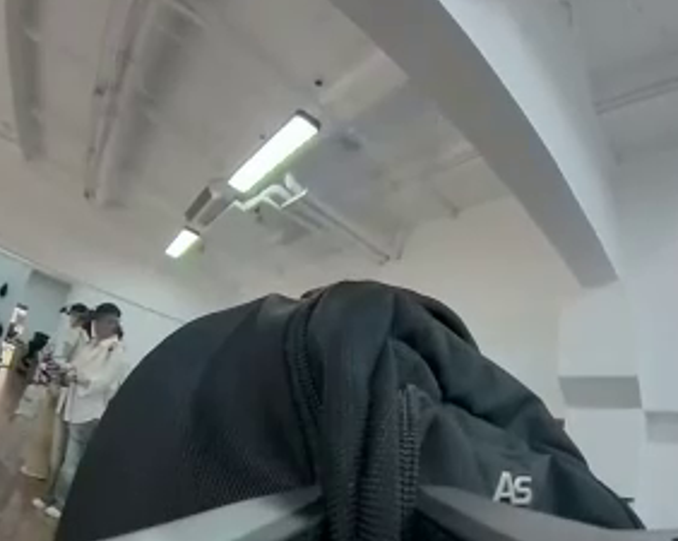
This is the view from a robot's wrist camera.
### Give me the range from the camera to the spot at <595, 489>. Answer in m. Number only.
0.17

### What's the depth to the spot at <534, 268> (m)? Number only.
2.31

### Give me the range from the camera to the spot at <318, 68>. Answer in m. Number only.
2.55

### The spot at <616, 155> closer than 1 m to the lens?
Nope.

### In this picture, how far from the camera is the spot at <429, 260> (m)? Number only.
3.14

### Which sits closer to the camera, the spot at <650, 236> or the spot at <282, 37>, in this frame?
spot at <650, 236>

